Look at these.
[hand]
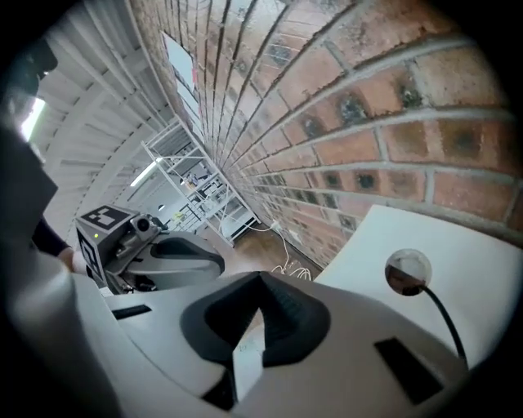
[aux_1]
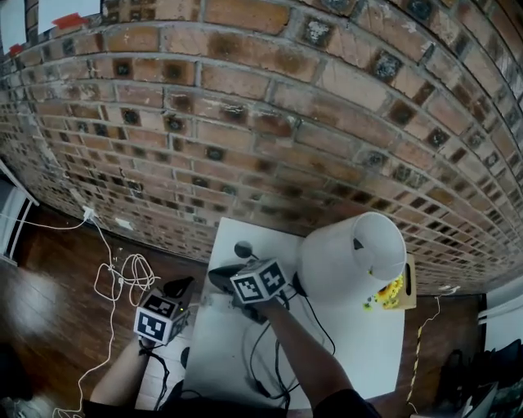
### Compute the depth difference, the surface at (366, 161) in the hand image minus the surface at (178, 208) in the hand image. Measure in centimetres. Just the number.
-383.6

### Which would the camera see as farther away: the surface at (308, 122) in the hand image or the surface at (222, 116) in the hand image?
surface at (222, 116) in the hand image

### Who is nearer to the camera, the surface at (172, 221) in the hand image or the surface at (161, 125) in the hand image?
surface at (161, 125) in the hand image

